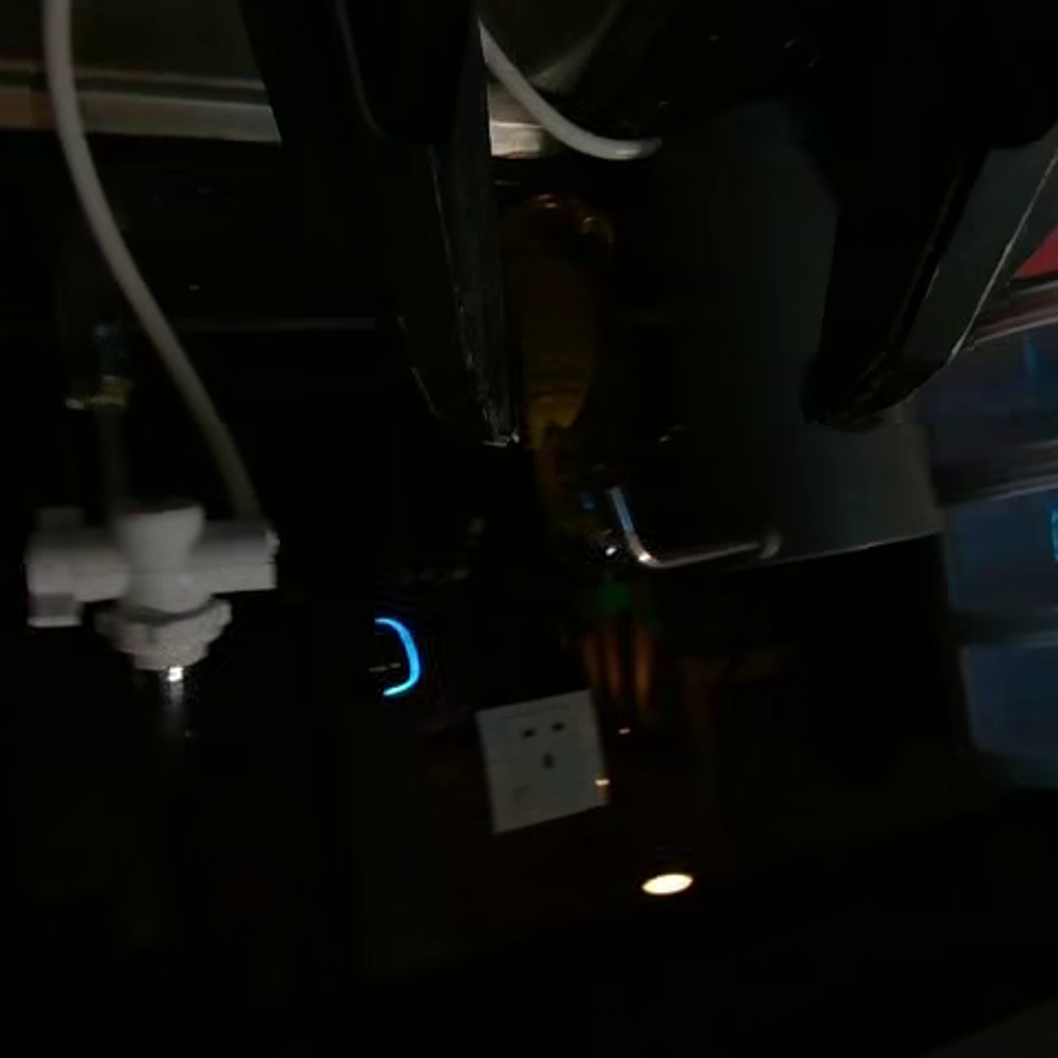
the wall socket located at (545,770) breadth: 7.9 centimeters
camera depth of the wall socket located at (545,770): 58.6 centimeters
